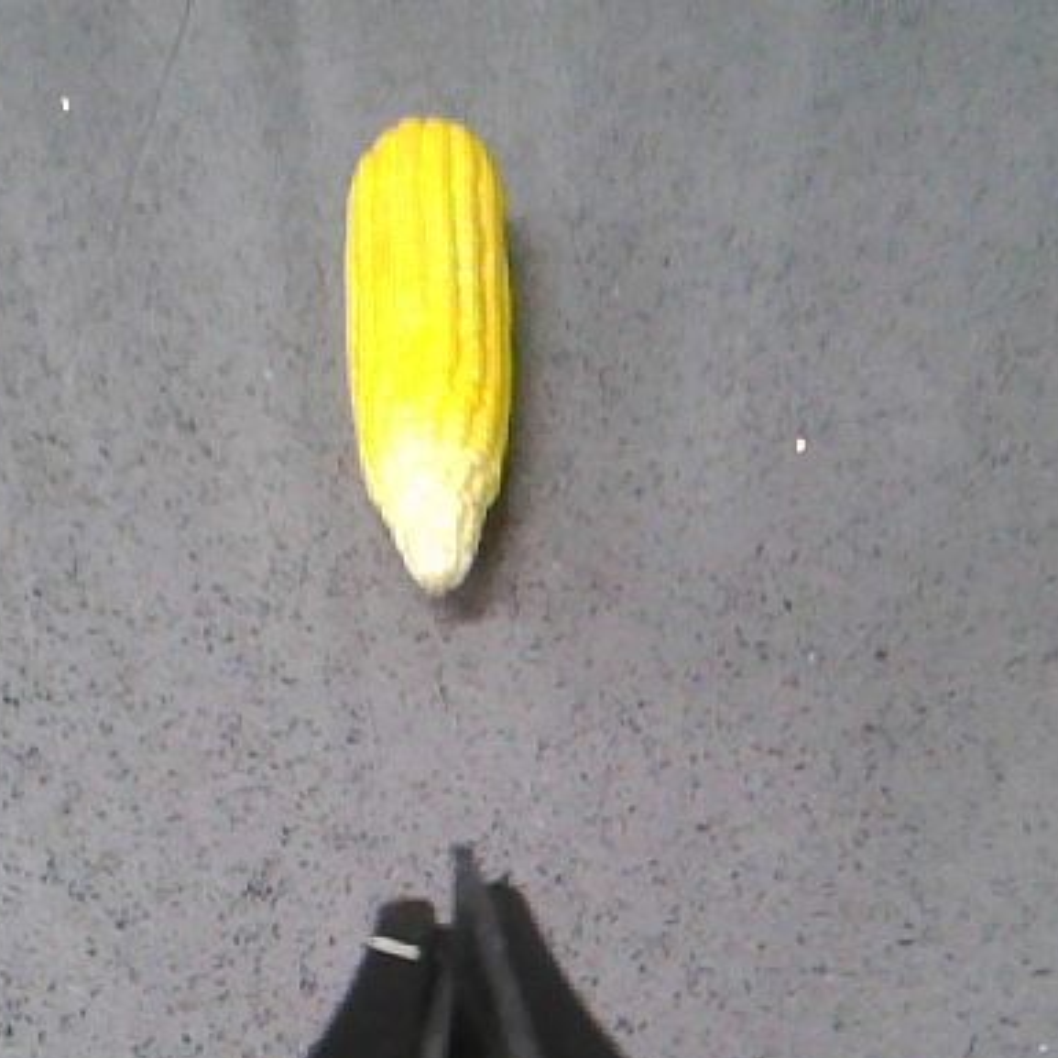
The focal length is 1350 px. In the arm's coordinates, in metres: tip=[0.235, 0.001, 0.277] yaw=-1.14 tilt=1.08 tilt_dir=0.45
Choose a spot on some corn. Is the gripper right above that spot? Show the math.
Corn: at (427, 259)
Going straight down, the gripper lands: below the picture
Offset right in the picture ≈ -0.012 m
Offset up in the picture ≈ 0.285 m
Picture right, in the arm's axes = (cos(yaw), sin(yaw)) = (cos(-1.14), sin(-1.14)) = (0.418, -0.909)
Picture up, in the arm's axes = (-sin(yaw), cos(yaw)) = (0.909, 0.418)
Move = offset right × picture right + offset up × picture up = -0.012 × (0.418, -0.909) + 0.285 × (0.909, 0.418) = (0.254, 0.130) m
Target = tip + move = (0.235, 0.001) + (0.254, 0.130) = (0.489, 0.131) m
Distance to move = √(0.254² + 0.130²) = 0.285 m
Lined up (within 0.02 m)? 0.285 ≥ 0.02, so no
